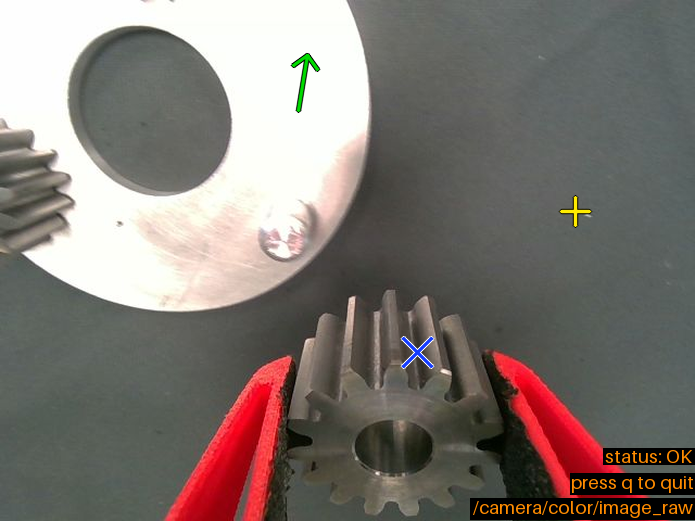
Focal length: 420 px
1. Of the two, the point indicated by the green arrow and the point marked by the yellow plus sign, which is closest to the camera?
The point indicated by the green arrow.
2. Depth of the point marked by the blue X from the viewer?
8.3 cm.
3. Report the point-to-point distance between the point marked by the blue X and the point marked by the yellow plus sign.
10.3 cm.
